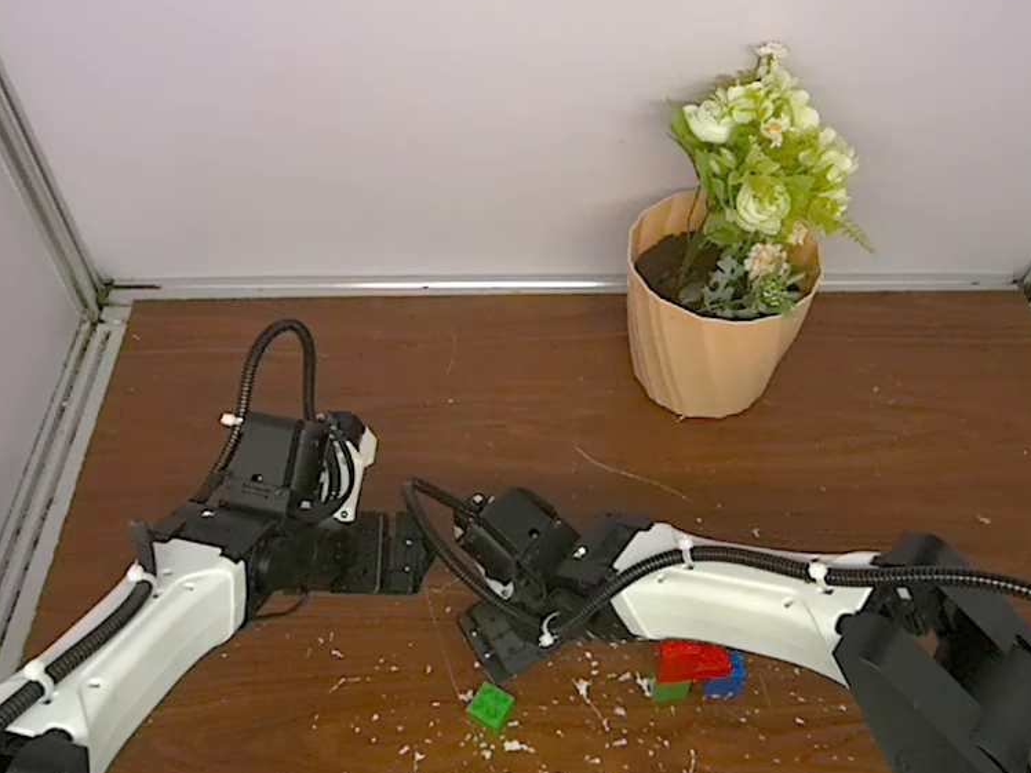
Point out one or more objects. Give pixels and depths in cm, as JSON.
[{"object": "beige ribbed flower pot", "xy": [693, 364], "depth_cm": 100.3}]
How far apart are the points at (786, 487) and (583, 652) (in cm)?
28.6
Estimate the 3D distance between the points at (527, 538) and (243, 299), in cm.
63.9
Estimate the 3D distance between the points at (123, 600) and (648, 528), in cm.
33.1
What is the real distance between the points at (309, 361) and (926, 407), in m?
0.719
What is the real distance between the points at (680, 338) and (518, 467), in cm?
22.9
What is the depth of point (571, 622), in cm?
67.4
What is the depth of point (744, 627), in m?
0.582
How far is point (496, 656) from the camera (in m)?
0.826
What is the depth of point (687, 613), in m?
0.620
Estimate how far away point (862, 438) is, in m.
1.093
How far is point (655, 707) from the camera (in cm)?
90.1
